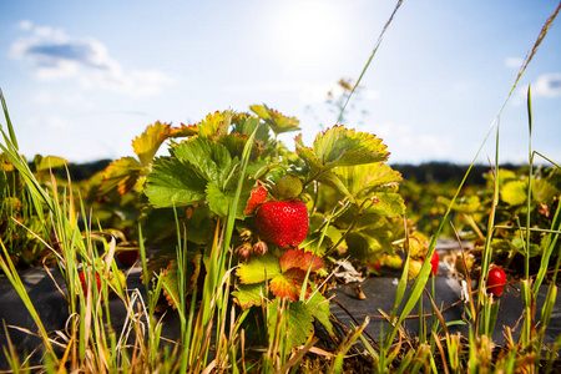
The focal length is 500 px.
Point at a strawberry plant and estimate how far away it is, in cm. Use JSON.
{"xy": [268, 205], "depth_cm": 34.2}
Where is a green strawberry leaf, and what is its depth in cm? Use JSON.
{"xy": [342, 150], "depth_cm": 34.2}
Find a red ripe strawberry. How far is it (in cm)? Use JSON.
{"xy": [283, 222], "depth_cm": 33.9}
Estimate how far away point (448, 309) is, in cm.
43.7
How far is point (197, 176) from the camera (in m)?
0.350
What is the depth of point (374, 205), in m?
0.393
